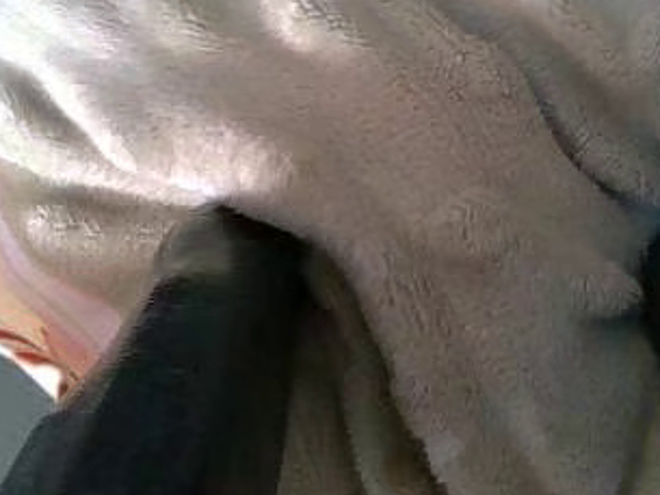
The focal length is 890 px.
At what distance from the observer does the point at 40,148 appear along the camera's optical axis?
0.357 ft

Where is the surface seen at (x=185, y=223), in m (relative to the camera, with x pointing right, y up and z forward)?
(-0.015, 0.003, 0.096)

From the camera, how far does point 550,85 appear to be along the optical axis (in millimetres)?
83

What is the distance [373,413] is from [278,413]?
10 millimetres

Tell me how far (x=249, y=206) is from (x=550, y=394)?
35mm

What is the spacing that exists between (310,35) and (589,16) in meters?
0.028

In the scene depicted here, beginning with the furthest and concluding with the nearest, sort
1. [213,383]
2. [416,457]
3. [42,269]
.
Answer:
[42,269] → [416,457] → [213,383]

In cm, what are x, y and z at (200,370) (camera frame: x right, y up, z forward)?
(-1.0, -1.0, 7.0)

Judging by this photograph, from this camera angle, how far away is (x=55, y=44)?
10.4 cm

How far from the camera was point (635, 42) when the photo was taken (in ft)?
0.258

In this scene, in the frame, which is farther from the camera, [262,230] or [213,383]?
[262,230]

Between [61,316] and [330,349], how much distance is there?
45 millimetres

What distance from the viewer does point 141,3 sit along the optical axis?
96mm

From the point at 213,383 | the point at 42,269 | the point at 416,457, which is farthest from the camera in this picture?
the point at 42,269

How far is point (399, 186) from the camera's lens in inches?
3.39

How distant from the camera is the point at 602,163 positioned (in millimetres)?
84

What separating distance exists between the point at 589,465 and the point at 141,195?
0.056m

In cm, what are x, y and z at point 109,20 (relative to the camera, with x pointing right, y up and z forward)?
(-2.4, 2.5, 9.8)

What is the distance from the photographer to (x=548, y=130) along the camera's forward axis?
3.32 inches

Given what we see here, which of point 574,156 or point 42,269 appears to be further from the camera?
point 42,269

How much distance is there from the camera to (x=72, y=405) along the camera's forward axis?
68mm

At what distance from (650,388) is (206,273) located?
4.5 cm
